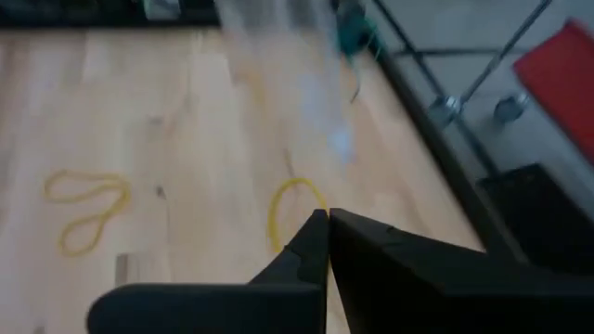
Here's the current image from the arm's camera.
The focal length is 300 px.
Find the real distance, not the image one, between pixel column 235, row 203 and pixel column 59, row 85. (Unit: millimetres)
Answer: 260 millimeters.
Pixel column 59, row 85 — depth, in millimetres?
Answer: 353 millimeters.
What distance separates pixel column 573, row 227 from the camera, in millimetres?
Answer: 541 millimeters.
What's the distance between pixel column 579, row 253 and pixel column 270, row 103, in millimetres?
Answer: 584 millimeters.
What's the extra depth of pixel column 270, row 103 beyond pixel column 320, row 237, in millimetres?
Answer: 310 millimeters.
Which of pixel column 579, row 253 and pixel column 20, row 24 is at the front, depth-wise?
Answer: Pixel column 20, row 24.
